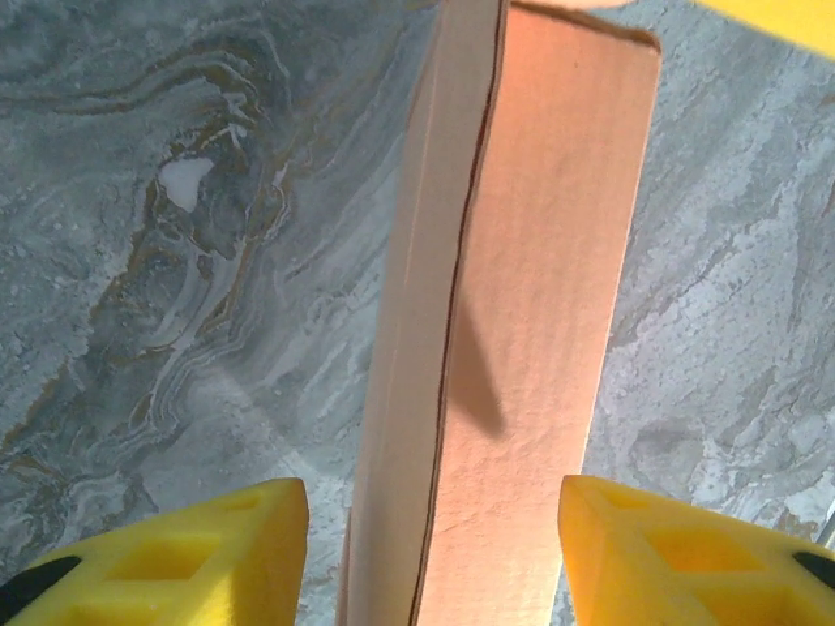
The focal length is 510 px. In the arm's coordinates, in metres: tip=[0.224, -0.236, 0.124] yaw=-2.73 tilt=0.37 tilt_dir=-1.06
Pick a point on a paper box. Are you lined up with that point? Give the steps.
Paper box: pixel (535, 261)
Spot straight below the gripper: (431, 506)
Offset right in the image ≈ 0.019 m
Offset up in the image ≈ 0.044 m
Image right, in the arm's axes = (cos(yaw), sin(yaw)) = (cos(-2.73), sin(-2.73)) = (-0.916, -0.400)
Image up, in the arm's axes = (-sin(yaw), cos(yaw)) = (0.400, -0.916)
Move = offset right · image right + offset up · image up = 0.019 · (-0.916, -0.400) + 0.044 · (0.400, -0.916) = (0.000, -0.048) m
Target = tip + move = (0.224, -0.236) + (0.000, -0.048) = (0.224, -0.284) m
Length of the move = √(0.000² + (-0.048)²) = 0.048 m
Lined up (within 0.02 m)? 0.048 ≥ 0.02, so no
